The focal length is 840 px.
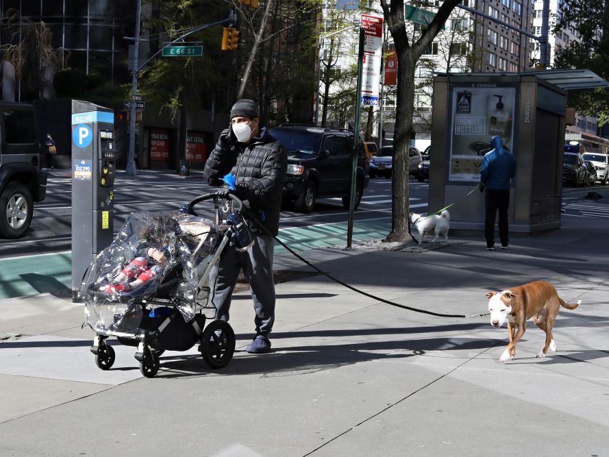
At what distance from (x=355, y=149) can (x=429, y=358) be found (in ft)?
25.2

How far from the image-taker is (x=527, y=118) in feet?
53.5

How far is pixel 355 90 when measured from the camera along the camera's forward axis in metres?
56.4

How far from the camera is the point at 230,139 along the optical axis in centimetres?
663

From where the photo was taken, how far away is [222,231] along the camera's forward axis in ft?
20.4

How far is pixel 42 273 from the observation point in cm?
1056

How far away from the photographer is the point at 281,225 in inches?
699

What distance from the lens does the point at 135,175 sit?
1558 inches

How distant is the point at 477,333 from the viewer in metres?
7.69

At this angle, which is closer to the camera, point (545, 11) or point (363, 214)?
point (363, 214)

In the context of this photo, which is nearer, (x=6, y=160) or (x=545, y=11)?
(x=6, y=160)

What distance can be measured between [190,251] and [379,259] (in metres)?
7.40

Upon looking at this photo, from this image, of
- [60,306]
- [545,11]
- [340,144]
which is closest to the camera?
[60,306]

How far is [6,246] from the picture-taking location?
1271cm

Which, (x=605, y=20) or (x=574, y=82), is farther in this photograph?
(x=605, y=20)

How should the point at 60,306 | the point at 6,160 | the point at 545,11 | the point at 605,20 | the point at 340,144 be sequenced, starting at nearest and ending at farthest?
the point at 60,306 < the point at 6,160 < the point at 340,144 < the point at 545,11 < the point at 605,20

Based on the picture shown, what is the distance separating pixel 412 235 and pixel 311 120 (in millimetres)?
51568

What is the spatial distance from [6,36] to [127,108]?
34.8 feet

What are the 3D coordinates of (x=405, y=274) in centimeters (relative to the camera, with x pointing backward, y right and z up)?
(-1141, 137, -62)

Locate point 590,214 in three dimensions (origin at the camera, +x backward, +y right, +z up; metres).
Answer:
(-25.47, 8.63, 0.41)

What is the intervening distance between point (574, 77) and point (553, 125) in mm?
1094

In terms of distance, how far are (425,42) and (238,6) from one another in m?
21.4

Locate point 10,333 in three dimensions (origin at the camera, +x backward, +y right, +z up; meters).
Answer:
(-7.31, -2.54, -0.90)
